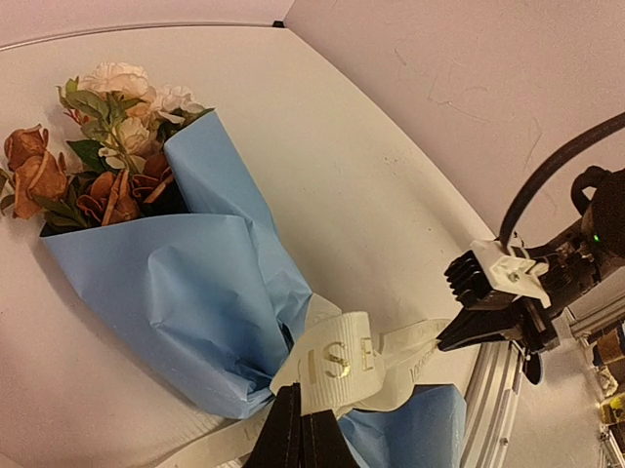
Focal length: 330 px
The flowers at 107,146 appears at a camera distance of 9.1 in.
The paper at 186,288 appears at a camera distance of 6.4 in.
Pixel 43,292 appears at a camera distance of 7.4 in.
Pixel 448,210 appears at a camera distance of 22.4 in.
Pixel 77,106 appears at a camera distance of 8.3 in.
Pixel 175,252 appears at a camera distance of 6.0 in.
